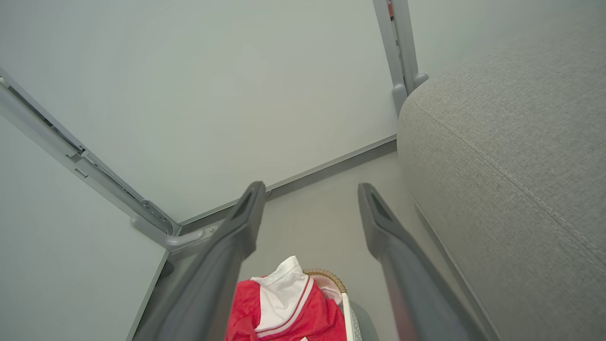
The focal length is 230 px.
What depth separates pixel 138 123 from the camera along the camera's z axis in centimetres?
70.0

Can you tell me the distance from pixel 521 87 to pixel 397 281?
1.103 ft

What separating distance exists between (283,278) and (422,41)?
0.677 meters

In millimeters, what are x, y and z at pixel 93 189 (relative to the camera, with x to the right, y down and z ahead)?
(-629, 58, 676)

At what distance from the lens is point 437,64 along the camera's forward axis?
0.646 m

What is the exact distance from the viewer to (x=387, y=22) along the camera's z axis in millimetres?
587

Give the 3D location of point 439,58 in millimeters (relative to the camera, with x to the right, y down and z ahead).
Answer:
(382, -312, 637)

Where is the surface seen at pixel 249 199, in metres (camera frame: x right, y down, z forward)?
(-0.022, 0.012, 0.097)

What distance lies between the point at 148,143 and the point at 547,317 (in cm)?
92.3

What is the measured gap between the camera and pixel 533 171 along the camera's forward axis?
0.691 ft

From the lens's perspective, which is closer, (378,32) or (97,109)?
(378,32)

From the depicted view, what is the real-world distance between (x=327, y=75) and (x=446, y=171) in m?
0.452

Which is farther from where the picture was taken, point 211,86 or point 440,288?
point 211,86

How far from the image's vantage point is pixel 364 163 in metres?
0.840

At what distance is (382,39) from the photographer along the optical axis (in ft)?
1.991

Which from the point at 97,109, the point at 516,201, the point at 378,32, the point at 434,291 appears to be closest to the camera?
the point at 434,291

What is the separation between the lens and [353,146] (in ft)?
2.576

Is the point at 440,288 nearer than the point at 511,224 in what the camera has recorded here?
Yes

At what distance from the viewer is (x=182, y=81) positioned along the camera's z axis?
638mm

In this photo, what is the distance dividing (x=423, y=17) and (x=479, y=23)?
158 millimetres

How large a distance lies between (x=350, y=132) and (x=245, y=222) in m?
0.706

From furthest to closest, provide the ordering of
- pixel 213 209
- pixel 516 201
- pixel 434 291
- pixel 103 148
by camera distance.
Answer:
1. pixel 213 209
2. pixel 103 148
3. pixel 516 201
4. pixel 434 291

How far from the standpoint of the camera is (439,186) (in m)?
0.327
